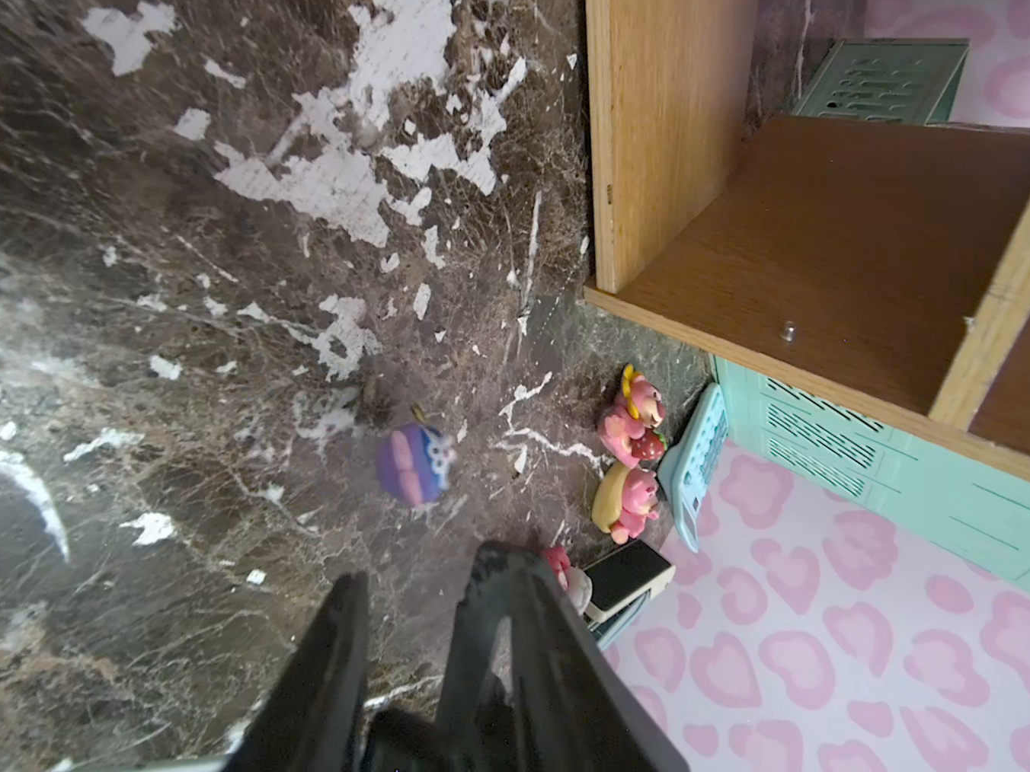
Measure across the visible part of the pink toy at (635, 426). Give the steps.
Physical size ≈ 5.5 cm
Opposite edges: (619, 461), (654, 388)
Size in the image = √((654 − 619)² + (461 − 388)²) = 81 px
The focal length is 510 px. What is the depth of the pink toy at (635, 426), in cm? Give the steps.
Distance from the camera = focal length × physical size / size in the image = 510 × 5.5 / 81 = 34.6 cm
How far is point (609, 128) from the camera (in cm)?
24.5
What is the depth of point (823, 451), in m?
0.507
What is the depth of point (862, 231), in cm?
28.6
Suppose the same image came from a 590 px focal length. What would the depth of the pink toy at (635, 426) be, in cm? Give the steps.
Distance from the camera = focal length × physical size / size in the image = 590 × 5.5 / 81 = 40.1 cm
